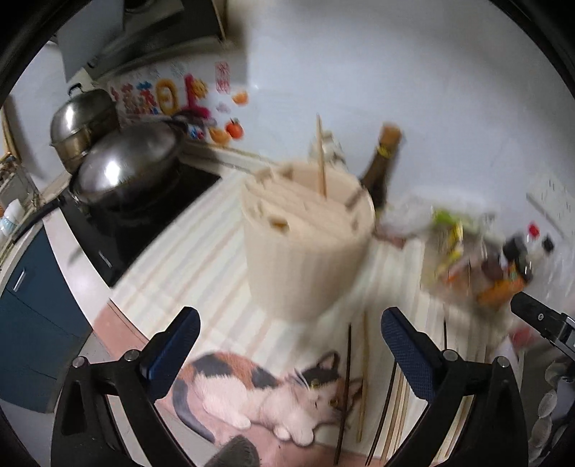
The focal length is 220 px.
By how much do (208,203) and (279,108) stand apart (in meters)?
0.276

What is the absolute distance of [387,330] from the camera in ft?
0.322

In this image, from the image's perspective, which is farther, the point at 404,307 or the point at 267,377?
the point at 404,307

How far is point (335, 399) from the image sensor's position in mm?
269

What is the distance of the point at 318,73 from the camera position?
1.065 feet

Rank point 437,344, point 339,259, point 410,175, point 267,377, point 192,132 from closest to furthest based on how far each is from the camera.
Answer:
point 339,259 → point 267,377 → point 437,344 → point 410,175 → point 192,132

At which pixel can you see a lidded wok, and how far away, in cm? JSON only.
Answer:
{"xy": [125, 169], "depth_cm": 35.2}

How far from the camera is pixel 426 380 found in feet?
0.191

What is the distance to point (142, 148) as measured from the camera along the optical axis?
0.383 meters

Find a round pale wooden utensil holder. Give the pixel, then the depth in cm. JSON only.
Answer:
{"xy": [305, 244], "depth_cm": 18.9}

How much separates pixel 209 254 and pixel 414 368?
0.400 m

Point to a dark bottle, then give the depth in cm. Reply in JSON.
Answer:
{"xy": [381, 169], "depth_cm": 36.2}

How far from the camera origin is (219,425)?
0.755ft

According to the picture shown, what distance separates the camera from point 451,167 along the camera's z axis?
326 mm

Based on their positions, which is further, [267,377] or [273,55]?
[273,55]

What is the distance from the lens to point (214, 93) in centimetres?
44.7

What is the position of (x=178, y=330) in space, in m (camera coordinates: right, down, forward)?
(-0.047, 0.037, 0.080)

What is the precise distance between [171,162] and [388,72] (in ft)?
1.521

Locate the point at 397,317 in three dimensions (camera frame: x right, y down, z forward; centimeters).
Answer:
(5.2, 3.5, 9.2)

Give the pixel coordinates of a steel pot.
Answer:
(82,122)

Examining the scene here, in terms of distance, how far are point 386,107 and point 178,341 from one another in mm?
439
